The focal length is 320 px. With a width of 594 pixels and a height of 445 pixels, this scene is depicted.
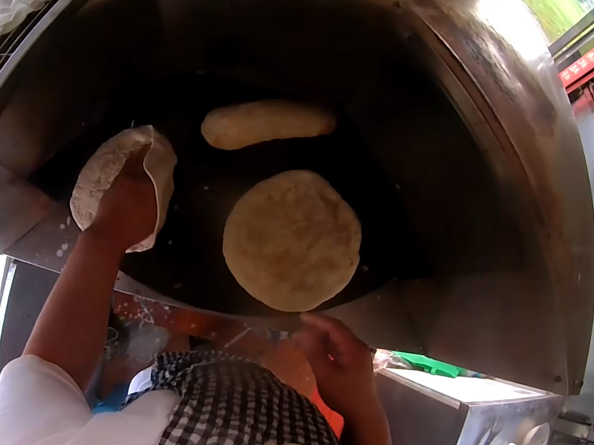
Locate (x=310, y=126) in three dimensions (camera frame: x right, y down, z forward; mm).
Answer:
(25, -154, 490)

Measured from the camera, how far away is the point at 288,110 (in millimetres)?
474

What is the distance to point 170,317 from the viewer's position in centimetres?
109.0

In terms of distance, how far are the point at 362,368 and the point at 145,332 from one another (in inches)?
43.73

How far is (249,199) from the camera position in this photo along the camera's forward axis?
45.6cm

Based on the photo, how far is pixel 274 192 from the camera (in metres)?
0.464

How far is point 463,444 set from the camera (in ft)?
2.174

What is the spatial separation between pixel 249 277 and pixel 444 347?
1.149ft

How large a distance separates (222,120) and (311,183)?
0.530 feet

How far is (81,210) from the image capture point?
40.3cm

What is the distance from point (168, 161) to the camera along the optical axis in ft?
1.379

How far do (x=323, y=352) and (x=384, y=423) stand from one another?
0.411ft

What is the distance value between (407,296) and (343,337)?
209 millimetres

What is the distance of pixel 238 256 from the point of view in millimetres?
436

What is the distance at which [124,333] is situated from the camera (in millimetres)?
1107

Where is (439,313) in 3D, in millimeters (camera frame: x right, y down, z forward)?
(248, 143, 483)

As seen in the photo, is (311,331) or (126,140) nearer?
(311,331)

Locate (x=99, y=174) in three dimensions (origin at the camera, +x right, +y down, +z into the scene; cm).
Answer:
(-30.2, -8.5, 42.2)

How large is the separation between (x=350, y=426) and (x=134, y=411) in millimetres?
245
